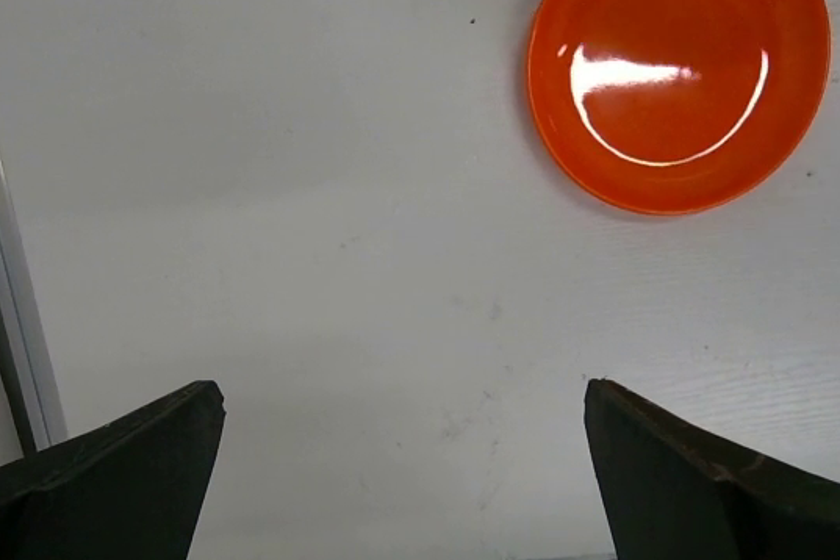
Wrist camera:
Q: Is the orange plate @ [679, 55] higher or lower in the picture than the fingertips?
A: higher
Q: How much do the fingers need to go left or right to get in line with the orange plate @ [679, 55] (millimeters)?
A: right by 141 mm
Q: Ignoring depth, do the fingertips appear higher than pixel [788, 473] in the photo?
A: yes
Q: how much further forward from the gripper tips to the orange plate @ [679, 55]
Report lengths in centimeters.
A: 22.7 cm
